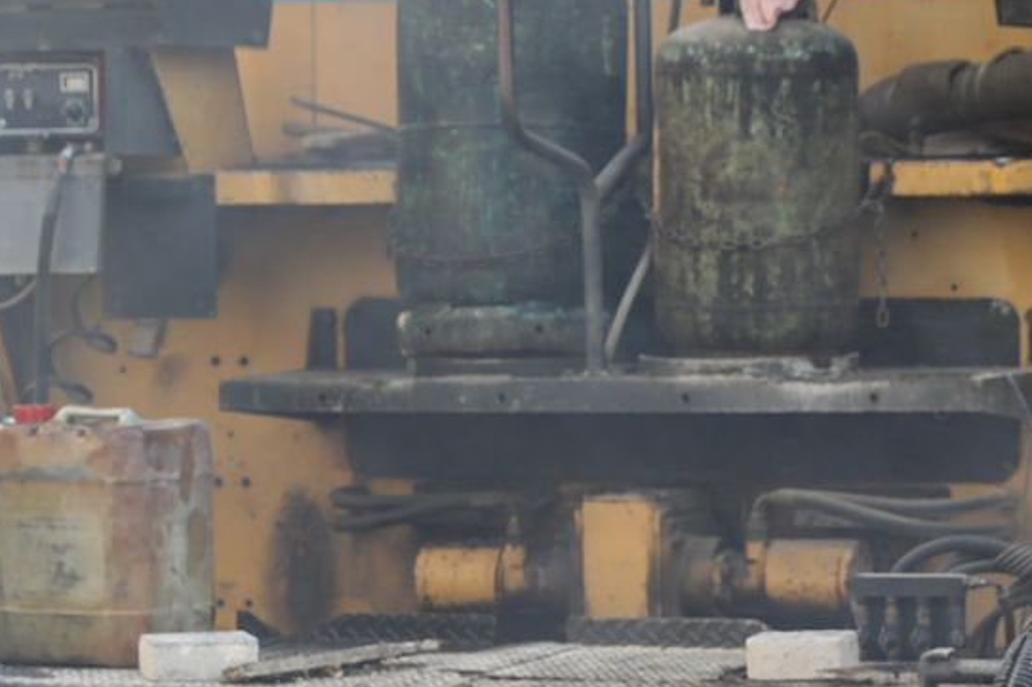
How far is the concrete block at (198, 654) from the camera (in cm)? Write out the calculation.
Opposite edges: (136, 659), (260, 654)
True span ≈ 19.8 cm
Span in the image = √((260 − 136)² + (659 − 654)²) = 124 px
Focal length ≈ 3510 px
Distance from the camera = focal length × true span ÷ span in the image = 3510 × 19.8 ÷ 124 = 560.5 cm
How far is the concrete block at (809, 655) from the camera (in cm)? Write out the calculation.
Opposite edges: (743, 655), (861, 655)
True span ≈ 18.1 cm
Span in the image = 861 − 743 = 118 px
Distance from the camera = focal length × true span ÷ span in the image = 3510 × 18.1 ÷ 118 = 538.4 cm
